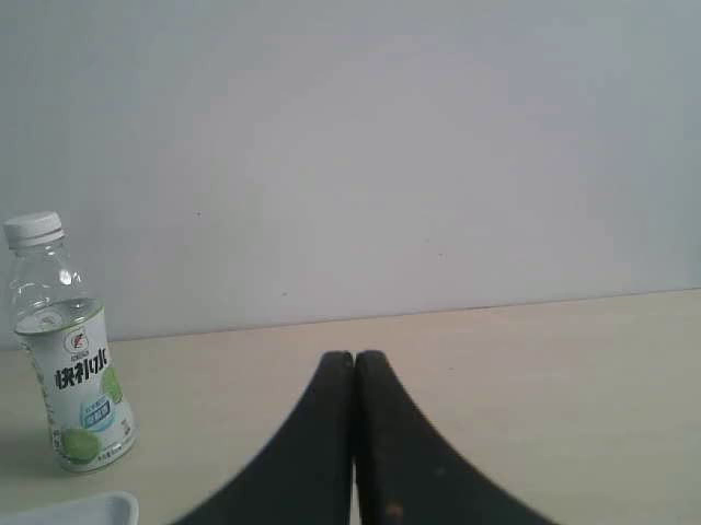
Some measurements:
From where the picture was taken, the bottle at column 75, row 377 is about 453 millimeters away.
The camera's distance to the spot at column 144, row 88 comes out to 625 millimeters.
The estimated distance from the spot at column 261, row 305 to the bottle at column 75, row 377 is 292 millimeters.
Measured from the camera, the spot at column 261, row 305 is 722 millimeters away.
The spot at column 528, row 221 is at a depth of 673 millimeters.
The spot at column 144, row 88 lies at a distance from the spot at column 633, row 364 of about 610 millimeters.
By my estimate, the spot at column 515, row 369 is 568 millimeters from the camera.
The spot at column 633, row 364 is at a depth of 556 millimeters.
